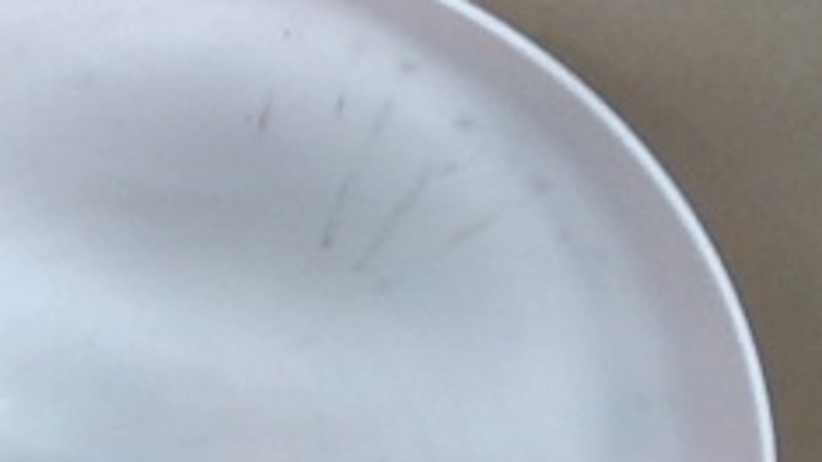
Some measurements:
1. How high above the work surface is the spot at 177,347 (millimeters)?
0
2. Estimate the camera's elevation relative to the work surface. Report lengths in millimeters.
199
